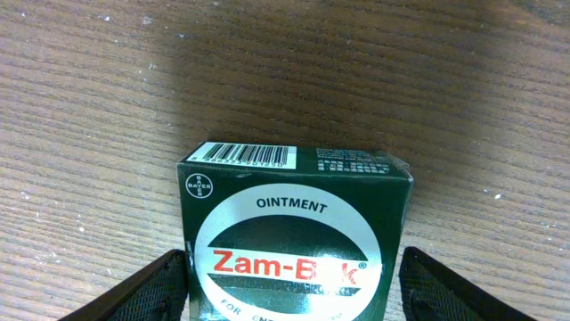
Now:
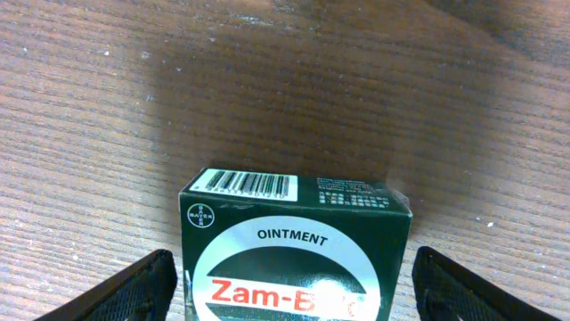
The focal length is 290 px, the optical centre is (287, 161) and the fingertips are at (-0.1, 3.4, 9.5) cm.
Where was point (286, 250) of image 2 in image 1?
[286, 218]
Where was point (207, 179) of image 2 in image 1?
[206, 151]
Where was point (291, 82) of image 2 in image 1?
[297, 48]
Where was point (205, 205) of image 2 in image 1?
[203, 175]
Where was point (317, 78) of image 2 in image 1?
[324, 43]
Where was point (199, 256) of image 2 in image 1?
[199, 227]
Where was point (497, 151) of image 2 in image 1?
[508, 120]
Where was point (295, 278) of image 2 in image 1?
[295, 246]
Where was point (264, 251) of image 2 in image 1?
[263, 219]
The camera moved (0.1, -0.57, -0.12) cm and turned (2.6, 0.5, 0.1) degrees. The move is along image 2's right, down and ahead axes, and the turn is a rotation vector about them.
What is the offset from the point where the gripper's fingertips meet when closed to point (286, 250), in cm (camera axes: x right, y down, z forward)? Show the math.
Same point in image 1: (286, 218)
Lens distortion: small
With the camera's turn undone = (286, 218) rotated by (-2.6, -0.5, -0.1) degrees = (284, 232)
Parallax in y = 232 − 250 = -18 px
Pixels from centre = 232 − 161 = 71 px
Depth = (focal length × move down − pixels from centre × move ahead) / parallax = (290 × (-0.57) − 71 × (-0.12)) / (-18) = (-165.3 − (-8.52)) / (-18) = -156.78 / (-18) = 8.7 cm
Right of the camera = (x − centre x) × depth / focal length = (286 − 287) × 8.7 / 290 = 0.0 cm
Down from the camera = (y − centre y) × depth / focal length = (250 − 161) × 8.7 / 290 = 2.7 cm
From the fingertips = (right, down, depth) − fingertips = (0.0, 2.7, 8.7) − (-0.1, 3.4, 9.5) = (0.1, -0.7, -0.8) cm
Would the fingertips close on that exact spot? maybe
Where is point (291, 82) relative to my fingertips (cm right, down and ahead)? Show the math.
Same point in image 1: (297, 48)
Lens distortion: small
With the camera's turn undone = (297, 48) rotated by (-2.6, -0.5, -0.1) degrees = (294, 63)
Parallax in y = 63 − 82 = -19 px
Pixels from centre = 63 − 161 = -98 px
Depth = (focal length × move down − pixels from centre × move ahead) / parallax = (290 × (-0.57) − (-98) × (-0.12)) / (-19) = (-165.3 − 11.76) / (-19) = -177.06 / (-19) = 9.3 cm
Right of the camera = (x − centre x) × depth / focal length = (291 − 287) × 9.3 / 290 = 0.1 cm
Down from the camera = (y − centre y) × depth / focal length = (82 − 161) × 9.3 / 290 = -2.5 cm
From the fingertips = (right, down, depth) − fingertips = (0.1, -2.5, 9.3) − (-0.1, 3.4, 9.5) = (0.2, -5.9, -0.2) cm
Would the fingertips close on that exact spot? no
